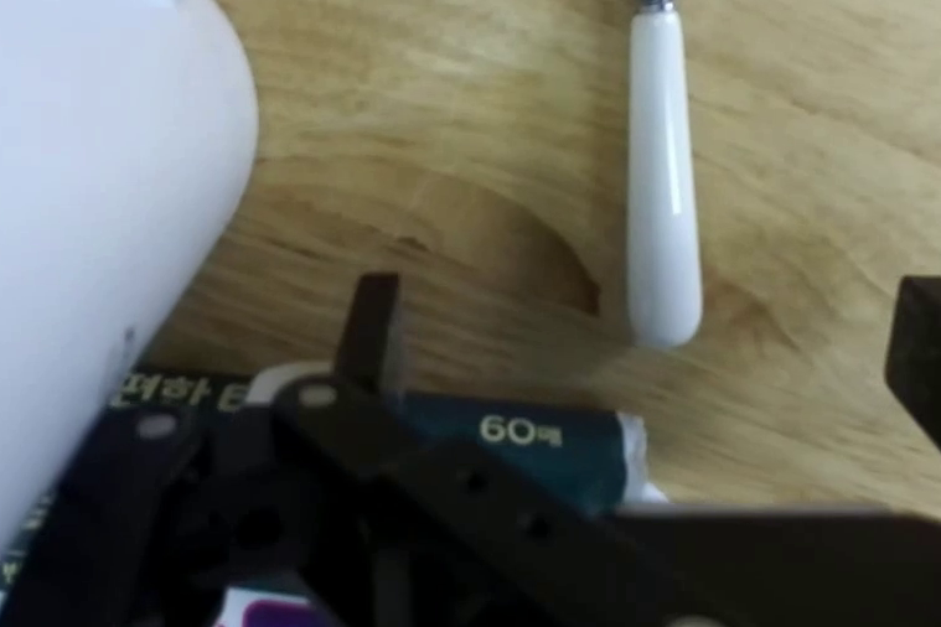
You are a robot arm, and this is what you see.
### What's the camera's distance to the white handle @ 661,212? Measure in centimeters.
That's 16.3 centimeters.

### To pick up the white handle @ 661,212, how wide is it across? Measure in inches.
0.4 inches

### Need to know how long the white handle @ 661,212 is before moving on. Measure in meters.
About 0.061 meters.

